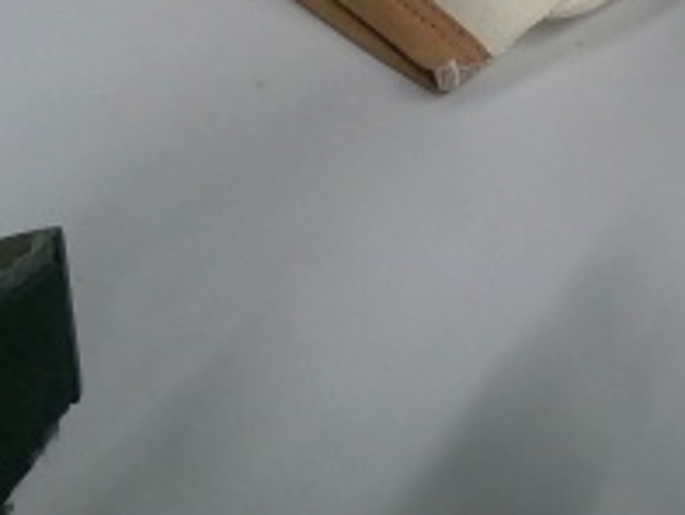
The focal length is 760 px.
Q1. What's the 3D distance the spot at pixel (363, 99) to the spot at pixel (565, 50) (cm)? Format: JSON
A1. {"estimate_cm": 5.1}

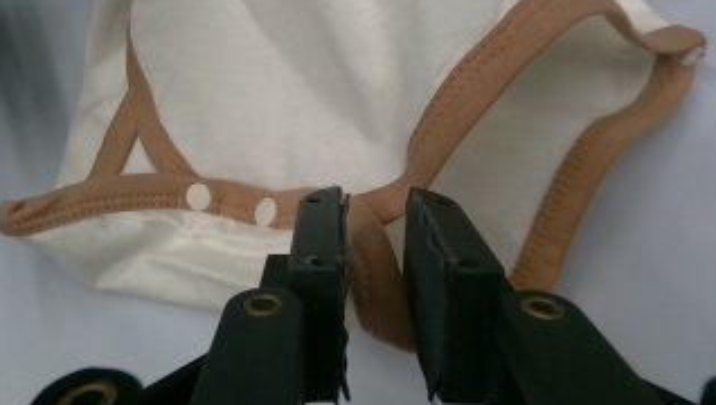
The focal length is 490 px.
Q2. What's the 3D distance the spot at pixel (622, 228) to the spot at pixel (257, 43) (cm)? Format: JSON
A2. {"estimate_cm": 12.8}

